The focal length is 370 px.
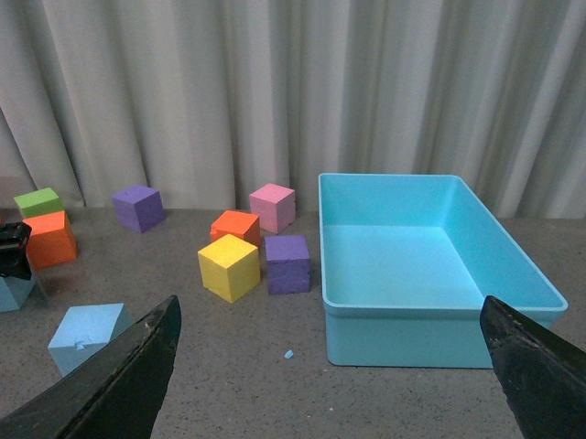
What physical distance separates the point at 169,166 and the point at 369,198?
0.389 m

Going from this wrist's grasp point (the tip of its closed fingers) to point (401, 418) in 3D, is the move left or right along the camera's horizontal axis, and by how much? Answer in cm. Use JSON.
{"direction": "right", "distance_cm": 9.9}

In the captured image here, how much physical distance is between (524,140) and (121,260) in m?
0.737

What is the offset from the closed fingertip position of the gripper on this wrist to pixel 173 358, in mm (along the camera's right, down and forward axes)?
(-39, 12, -7)

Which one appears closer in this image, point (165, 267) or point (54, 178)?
point (165, 267)

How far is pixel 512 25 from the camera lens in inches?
22.10

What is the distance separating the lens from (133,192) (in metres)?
0.670

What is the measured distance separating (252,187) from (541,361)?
2.259 ft

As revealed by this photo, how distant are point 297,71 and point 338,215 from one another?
26.9cm

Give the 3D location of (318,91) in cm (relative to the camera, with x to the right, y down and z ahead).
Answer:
(4.5, -24.1, 65.8)

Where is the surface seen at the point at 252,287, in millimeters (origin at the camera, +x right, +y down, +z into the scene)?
(-59, 92, 524)

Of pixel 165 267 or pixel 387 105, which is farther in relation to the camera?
pixel 387 105

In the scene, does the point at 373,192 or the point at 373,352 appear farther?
the point at 373,192

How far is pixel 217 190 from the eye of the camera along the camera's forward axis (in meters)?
0.727

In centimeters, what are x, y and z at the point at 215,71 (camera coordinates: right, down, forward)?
(-13.3, -26.1, 62.0)

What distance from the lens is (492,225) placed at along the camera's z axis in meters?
0.492

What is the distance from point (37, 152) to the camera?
26.51 inches

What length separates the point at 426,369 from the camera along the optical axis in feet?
1.330

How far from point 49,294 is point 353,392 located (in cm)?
44.4

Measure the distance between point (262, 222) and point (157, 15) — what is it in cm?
37.8

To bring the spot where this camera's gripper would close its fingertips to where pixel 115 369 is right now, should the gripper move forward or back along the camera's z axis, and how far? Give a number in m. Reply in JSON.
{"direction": "back", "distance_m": 0.031}

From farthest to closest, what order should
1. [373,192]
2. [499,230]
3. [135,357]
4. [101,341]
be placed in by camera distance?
[373,192] → [499,230] → [101,341] → [135,357]

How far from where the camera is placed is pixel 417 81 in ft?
2.004

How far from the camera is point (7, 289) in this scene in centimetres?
47.3

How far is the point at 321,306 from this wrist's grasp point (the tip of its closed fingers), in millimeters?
406

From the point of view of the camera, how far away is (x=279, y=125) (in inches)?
25.91

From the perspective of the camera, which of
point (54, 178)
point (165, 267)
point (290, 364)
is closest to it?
point (290, 364)
